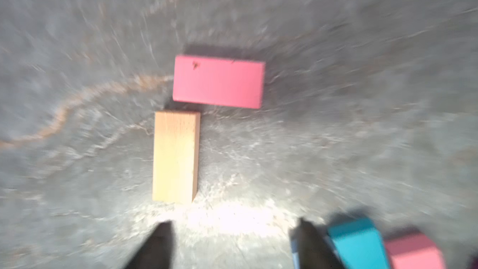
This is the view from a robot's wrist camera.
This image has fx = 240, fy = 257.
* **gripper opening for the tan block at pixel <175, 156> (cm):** 3.2
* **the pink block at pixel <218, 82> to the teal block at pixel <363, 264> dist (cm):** 14.9
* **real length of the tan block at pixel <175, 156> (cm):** 6.1
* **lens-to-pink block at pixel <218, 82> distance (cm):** 16.1
